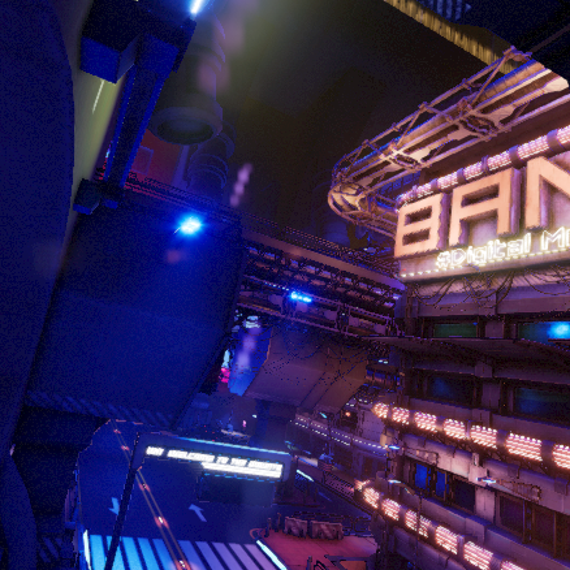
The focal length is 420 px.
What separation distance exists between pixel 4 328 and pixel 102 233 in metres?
3.38

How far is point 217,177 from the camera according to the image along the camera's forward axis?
64461mm

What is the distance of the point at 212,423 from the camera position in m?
64.1

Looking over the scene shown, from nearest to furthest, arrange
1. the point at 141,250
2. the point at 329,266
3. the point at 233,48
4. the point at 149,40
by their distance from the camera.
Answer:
the point at 149,40 → the point at 141,250 → the point at 329,266 → the point at 233,48

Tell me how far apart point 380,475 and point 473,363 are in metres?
9.17

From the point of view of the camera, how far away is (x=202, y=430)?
54.4 metres

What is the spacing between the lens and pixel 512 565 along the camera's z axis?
701 inches

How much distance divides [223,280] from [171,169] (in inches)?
2681

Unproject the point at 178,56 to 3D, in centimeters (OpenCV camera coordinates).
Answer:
(-106, -227, 388)

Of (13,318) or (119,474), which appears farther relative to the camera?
(119,474)

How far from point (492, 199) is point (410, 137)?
601 centimetres

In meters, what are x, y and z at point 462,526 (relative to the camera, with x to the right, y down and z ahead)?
(7.82, 10.76, 20.60)

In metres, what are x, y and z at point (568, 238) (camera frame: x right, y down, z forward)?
(11.47, -2.01, 18.32)

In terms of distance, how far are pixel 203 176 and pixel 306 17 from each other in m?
33.8

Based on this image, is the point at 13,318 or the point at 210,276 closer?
the point at 13,318

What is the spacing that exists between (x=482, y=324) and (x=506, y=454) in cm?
625

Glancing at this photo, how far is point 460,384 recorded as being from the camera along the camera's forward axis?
23301 millimetres

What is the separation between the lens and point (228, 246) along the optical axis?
12868 mm

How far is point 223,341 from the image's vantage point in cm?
1268

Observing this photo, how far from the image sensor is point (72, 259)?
1066cm

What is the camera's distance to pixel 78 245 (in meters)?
10.8

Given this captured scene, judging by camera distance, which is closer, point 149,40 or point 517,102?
point 149,40

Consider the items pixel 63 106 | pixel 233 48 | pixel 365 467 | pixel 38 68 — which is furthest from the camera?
pixel 233 48
